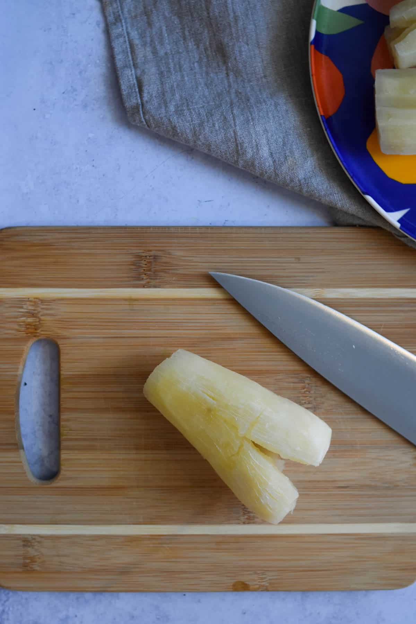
How broad is the cutting board handle hole?
A. 8.1 inches
B. 4.0 inches
C. 1.9 inches
D. 0.9 inches
=> D
Would you mind estimating how wide the split yuca root at (239, 428) is?
A. 0.6 inches
B. 0.9 inches
C. 1.3 inches
D. 2.0 inches
=> D
What's the end-to-end length of the split yuca root at (239, 428)?
A. 15.3 inches
B. 7.7 inches
C. 30.2 inches
D. 3.9 inches
=> D
Could you tell me how long the cutting board handle hole is in the real world?
A. 3.3 inches
B. 6.7 inches
=> A
Give me the range from the camera to the split yuca root at (239, 428).
A. 16.9 inches
B. 37.1 inches
C. 25.1 inches
D. 55.0 inches
=> A
Estimate the distance that separates the split yuca root at (239, 428) and the cutting board handle hole at (40, 412).
A. 2.5 inches
B. 4.8 inches
=> B
